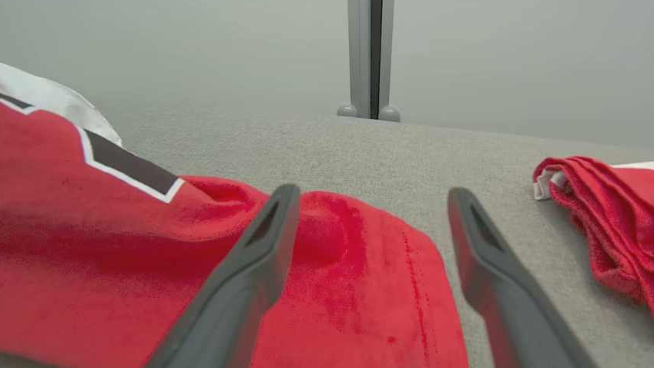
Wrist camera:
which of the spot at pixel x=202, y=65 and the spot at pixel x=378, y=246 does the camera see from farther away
My answer is the spot at pixel x=202, y=65.
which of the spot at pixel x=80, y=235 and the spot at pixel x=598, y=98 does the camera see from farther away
My answer is the spot at pixel x=598, y=98.
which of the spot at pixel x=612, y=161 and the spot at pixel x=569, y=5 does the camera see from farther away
My answer is the spot at pixel x=569, y=5.
